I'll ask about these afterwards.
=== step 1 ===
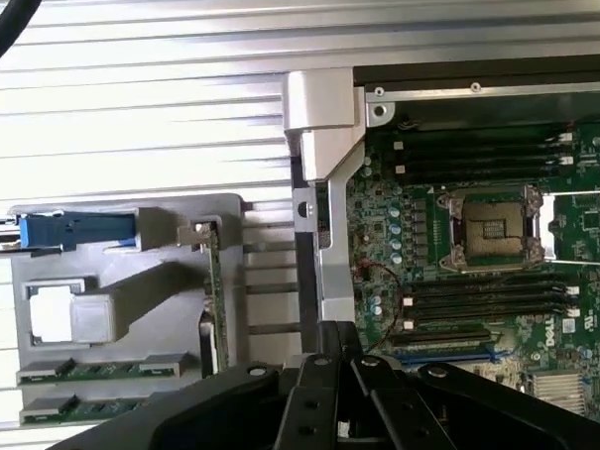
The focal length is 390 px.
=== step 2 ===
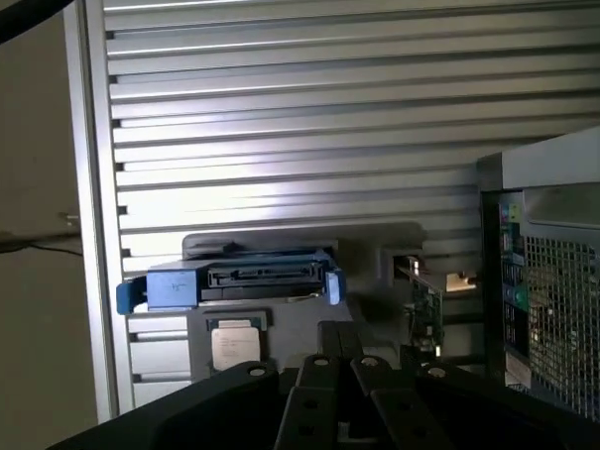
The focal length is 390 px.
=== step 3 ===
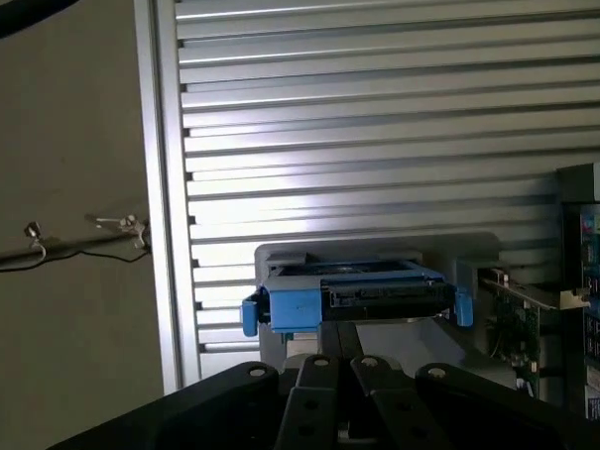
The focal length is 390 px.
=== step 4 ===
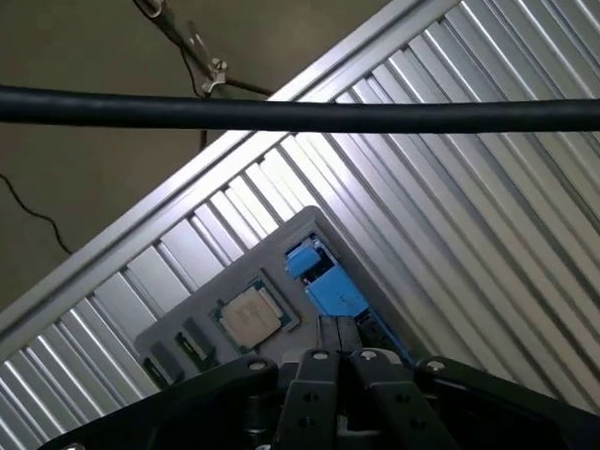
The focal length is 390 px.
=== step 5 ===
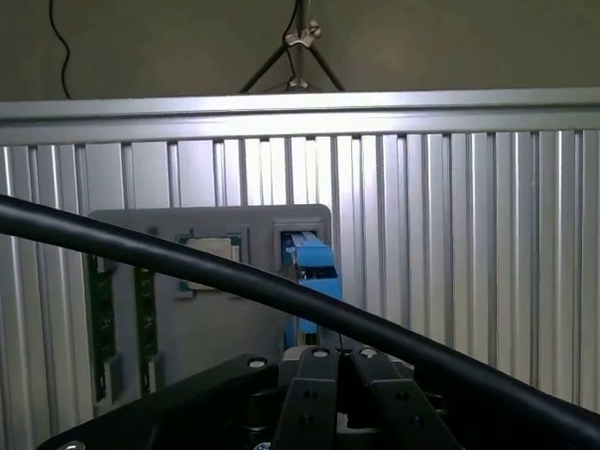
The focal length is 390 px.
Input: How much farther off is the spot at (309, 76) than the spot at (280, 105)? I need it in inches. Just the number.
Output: 25.4
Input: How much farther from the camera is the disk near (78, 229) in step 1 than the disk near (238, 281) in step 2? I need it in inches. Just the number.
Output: 1.9
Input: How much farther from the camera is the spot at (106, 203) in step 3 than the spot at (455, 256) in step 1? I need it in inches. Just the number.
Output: 36.4
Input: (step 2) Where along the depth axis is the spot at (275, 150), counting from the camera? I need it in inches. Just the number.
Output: 14.1
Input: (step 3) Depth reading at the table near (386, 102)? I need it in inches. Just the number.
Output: 13.7
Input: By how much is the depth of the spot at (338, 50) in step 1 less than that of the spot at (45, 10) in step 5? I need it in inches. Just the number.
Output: 31.1
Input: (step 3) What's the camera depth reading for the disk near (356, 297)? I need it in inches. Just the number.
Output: 7.9
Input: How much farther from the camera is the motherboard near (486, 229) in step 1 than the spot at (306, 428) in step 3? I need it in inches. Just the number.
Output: 10.9
